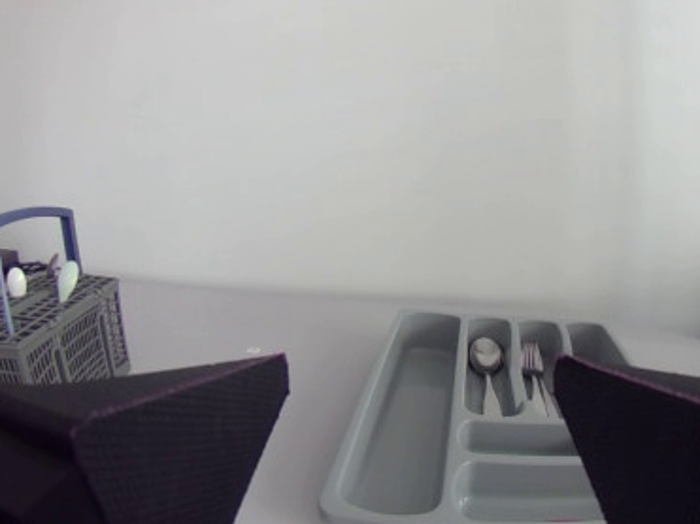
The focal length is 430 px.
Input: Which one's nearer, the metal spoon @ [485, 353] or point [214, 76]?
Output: The metal spoon @ [485, 353].
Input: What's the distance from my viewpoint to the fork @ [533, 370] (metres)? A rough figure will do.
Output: 0.48 metres.
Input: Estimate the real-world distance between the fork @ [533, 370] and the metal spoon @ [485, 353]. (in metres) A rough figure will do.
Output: 0.06 metres.
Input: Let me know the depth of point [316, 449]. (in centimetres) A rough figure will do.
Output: 37 centimetres.
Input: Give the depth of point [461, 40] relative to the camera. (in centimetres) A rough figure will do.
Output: 69 centimetres.
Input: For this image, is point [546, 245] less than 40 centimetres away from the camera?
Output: No.
